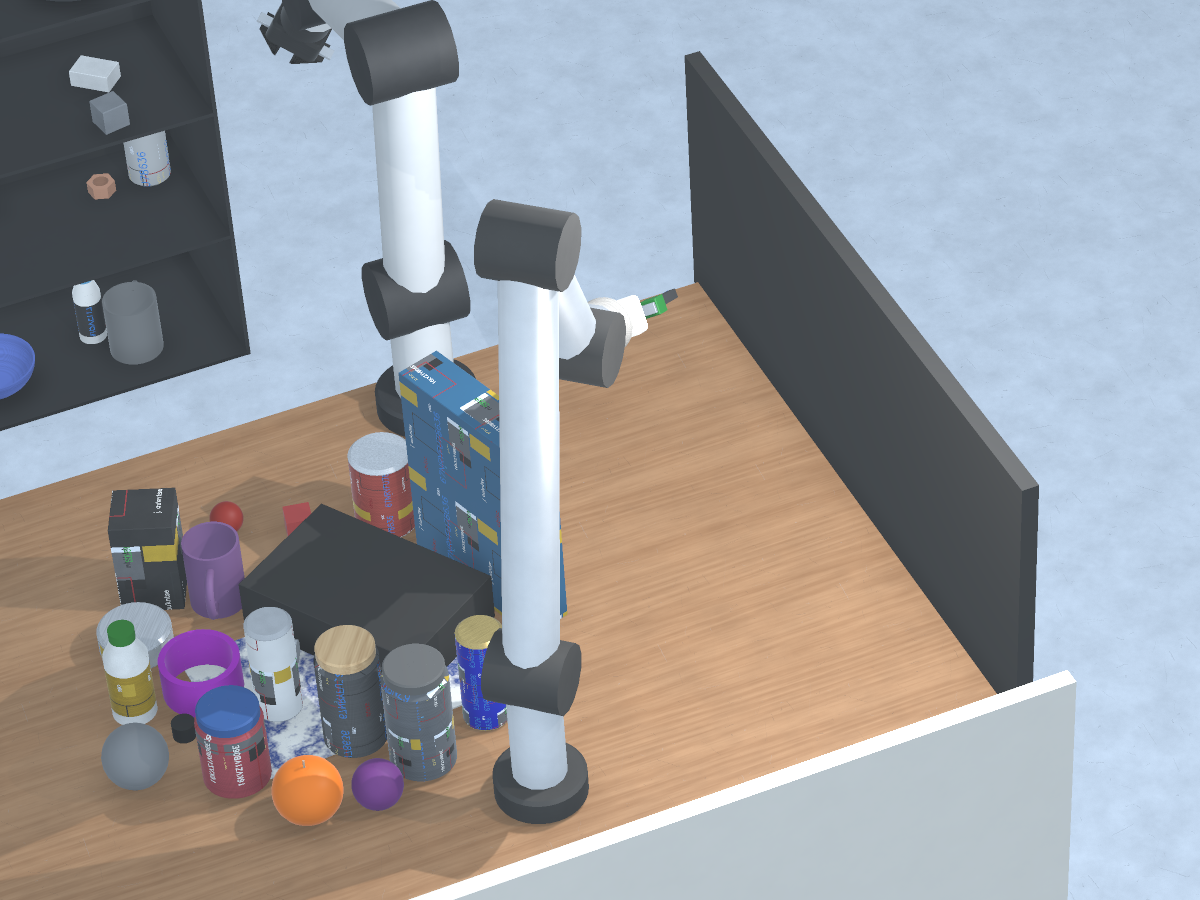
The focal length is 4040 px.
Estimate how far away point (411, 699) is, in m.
4.321
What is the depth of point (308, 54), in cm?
497.5
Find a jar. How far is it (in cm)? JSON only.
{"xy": [232, 742], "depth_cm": 433.8}
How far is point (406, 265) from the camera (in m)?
4.677
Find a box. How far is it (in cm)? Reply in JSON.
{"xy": [366, 585], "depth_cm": 455.0}
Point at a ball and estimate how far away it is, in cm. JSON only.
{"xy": [135, 756], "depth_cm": 437.2}
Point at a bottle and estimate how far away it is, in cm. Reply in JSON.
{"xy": [128, 675], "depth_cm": 444.4}
